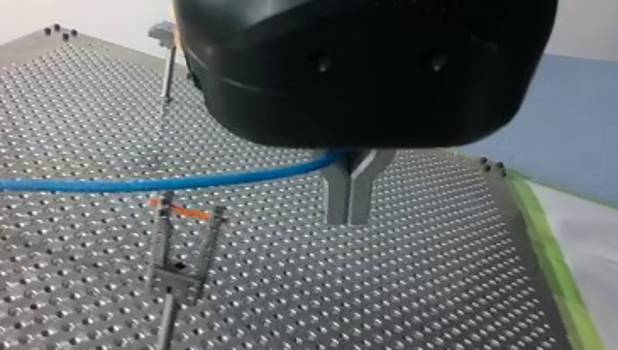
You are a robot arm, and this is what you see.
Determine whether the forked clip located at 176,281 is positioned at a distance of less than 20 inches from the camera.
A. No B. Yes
B
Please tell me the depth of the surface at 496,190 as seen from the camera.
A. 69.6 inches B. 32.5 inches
B
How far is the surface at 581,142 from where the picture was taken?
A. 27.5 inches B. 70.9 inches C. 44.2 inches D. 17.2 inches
C
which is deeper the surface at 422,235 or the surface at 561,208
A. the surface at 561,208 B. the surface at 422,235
A
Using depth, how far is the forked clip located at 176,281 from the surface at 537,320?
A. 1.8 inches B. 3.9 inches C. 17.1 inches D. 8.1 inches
C
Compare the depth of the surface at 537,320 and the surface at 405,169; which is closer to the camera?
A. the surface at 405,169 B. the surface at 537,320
B
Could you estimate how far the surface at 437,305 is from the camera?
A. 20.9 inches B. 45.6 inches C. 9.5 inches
A
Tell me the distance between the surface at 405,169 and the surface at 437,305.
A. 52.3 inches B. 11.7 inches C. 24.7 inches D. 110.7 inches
B
